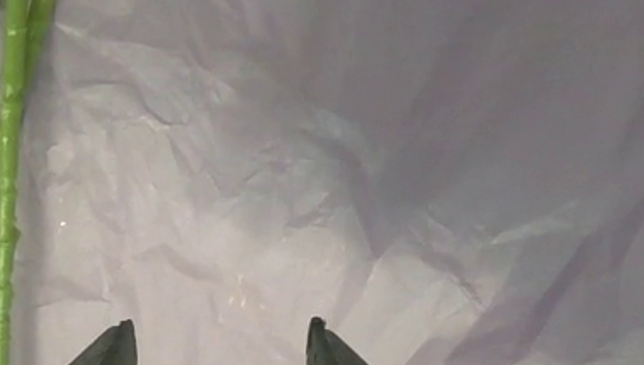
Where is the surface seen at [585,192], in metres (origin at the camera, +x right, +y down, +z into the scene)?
(0.052, 0.003, 0.156)

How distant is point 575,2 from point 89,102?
102 millimetres

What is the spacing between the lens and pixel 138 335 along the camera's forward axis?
185 mm

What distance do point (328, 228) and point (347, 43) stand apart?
42 mm

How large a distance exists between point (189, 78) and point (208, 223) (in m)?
0.035

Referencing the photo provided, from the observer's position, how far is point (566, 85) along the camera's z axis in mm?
152

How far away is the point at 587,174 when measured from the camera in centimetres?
15.5

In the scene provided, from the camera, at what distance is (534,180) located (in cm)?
15.9

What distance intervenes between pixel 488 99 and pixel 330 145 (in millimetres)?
34

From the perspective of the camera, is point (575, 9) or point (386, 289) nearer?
point (575, 9)

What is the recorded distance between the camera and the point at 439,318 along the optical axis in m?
0.174

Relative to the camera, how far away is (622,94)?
0.490ft

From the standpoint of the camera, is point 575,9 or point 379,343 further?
point 379,343

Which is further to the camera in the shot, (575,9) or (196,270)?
(196,270)

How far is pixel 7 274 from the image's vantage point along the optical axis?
0.180 metres

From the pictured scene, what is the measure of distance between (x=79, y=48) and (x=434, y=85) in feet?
0.252

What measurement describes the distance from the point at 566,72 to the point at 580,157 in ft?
0.056

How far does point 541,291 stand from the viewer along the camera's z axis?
0.163 meters

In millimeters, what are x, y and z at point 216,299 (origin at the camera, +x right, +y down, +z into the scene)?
(-27, 30, 181)

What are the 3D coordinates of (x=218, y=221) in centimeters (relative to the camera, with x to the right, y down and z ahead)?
(-2.5, 0.9, 17.3)

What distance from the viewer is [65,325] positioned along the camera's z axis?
18.5cm
